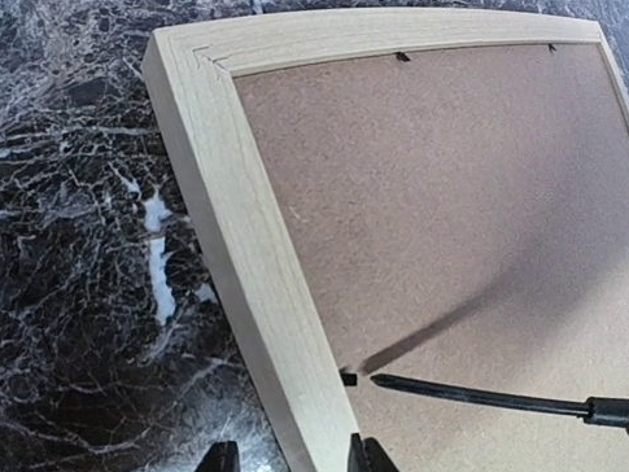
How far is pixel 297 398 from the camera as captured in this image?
0.12 m

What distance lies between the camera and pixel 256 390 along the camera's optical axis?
138 mm

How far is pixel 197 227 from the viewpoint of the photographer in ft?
0.43

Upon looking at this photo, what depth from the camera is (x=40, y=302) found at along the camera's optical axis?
109 mm

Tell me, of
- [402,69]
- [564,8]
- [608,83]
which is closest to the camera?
[402,69]

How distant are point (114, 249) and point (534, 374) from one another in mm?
180

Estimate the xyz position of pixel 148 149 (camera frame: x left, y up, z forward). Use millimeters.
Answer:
(51, 27, 130)

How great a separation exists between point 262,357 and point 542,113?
0.19 meters

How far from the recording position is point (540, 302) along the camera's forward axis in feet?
0.61

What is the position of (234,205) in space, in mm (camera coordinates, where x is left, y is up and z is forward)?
(21, 8, 116)

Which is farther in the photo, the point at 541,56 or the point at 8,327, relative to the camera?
the point at 541,56

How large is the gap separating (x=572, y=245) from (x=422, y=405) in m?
0.13

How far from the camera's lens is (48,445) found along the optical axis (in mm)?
103

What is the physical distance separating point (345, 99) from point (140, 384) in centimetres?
11.2

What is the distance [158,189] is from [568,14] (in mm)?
362

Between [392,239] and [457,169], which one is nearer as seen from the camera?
[392,239]

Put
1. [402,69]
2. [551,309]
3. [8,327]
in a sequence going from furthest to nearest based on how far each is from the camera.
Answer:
[551,309] → [402,69] → [8,327]

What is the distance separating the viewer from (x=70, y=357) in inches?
4.37

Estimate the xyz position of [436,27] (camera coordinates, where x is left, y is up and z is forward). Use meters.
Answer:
(-0.052, 0.087, 0.168)

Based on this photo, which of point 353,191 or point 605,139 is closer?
point 353,191

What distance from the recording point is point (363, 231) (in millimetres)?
141

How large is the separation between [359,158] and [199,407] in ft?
0.31

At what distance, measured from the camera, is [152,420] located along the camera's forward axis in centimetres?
12.0
